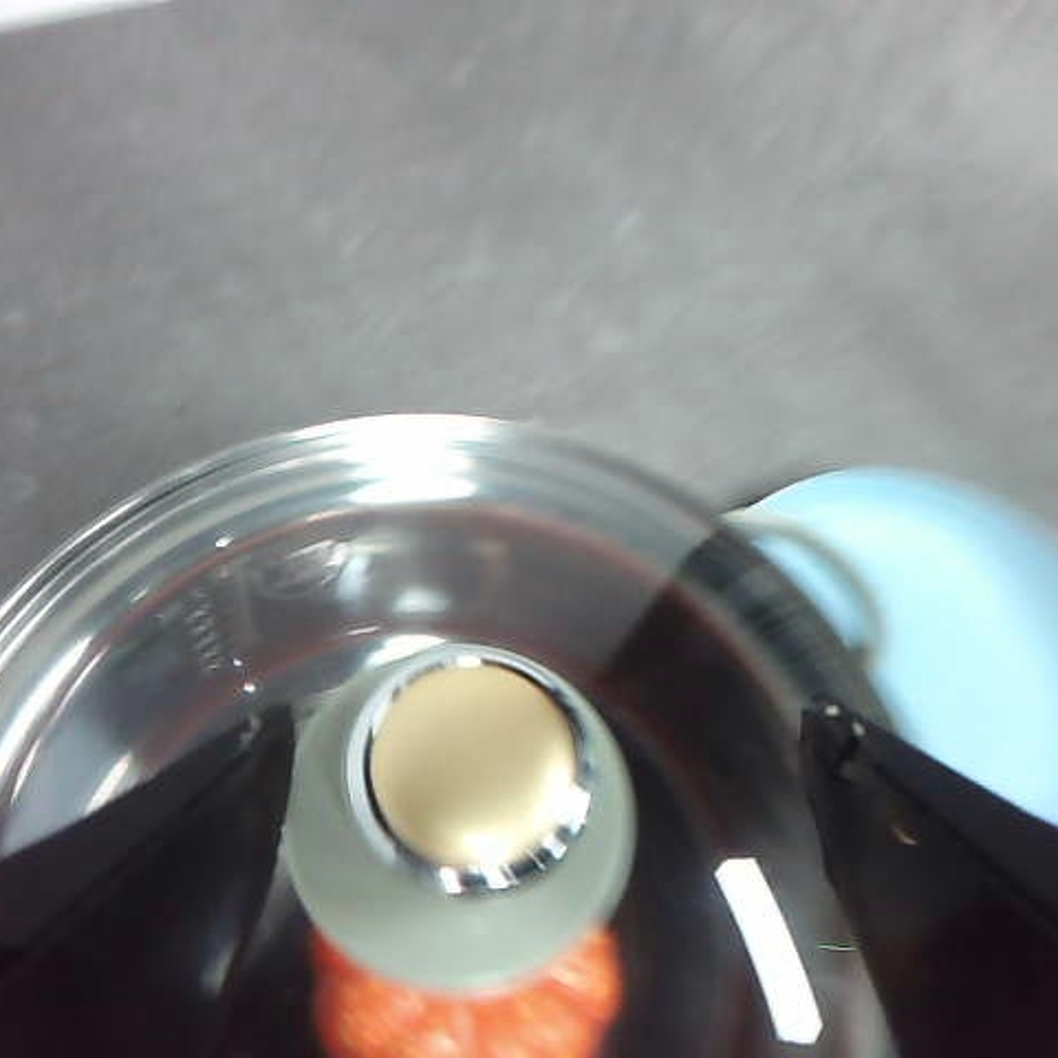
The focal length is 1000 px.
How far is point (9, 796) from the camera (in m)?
0.232
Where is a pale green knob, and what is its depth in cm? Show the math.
Location: (466, 805)
Edges: (395, 697), (560, 843)
Apparent size = √((560 - 395)² + (843 - 697)²) = 220 px
Actual size ≈ 4.1 cm
Distance = focal length × actual size / apparent size = 1000 × 4.1 / 220 = 18.6 cm
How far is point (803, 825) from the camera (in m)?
0.274
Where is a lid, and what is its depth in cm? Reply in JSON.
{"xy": [247, 620], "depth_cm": 26.9}
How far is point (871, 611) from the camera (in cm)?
44.0
